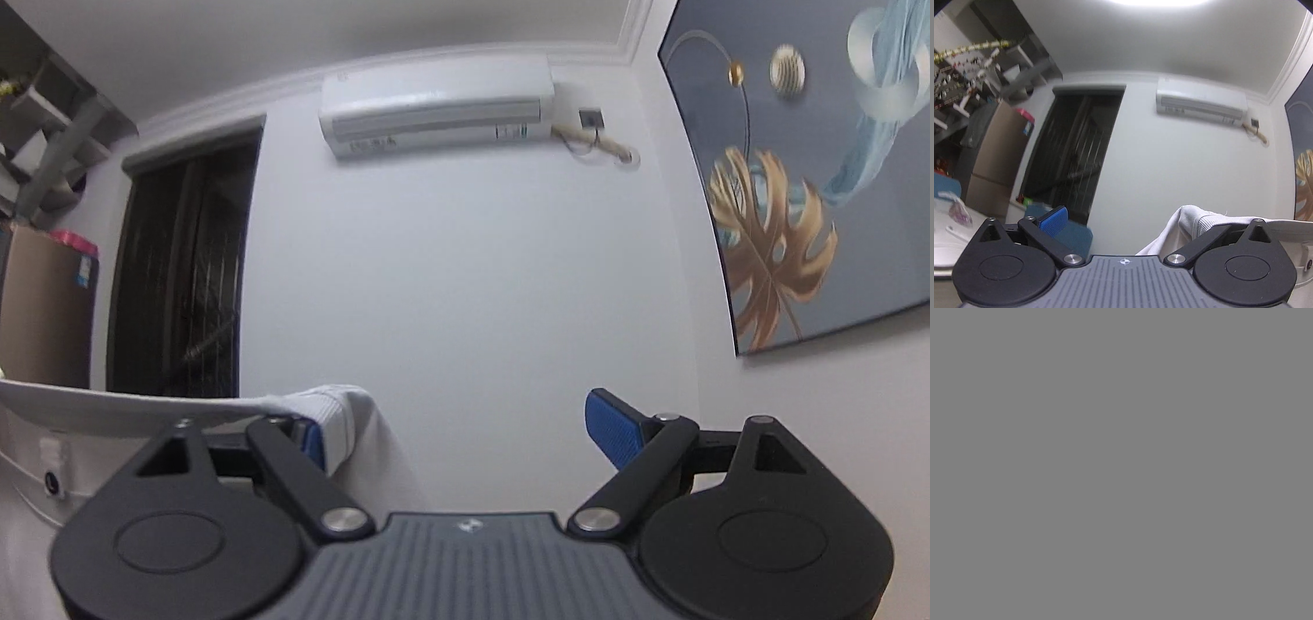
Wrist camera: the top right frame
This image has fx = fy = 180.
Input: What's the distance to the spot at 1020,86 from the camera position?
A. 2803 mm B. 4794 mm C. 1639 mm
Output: C
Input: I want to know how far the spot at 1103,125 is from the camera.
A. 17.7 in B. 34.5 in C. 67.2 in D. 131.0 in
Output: C
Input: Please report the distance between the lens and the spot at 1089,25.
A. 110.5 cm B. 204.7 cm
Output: A
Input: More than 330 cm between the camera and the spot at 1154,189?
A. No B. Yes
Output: A
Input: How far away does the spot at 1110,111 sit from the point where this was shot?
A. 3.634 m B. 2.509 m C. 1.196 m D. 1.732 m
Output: D
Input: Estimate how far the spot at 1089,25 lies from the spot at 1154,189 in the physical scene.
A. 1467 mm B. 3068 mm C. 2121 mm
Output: A
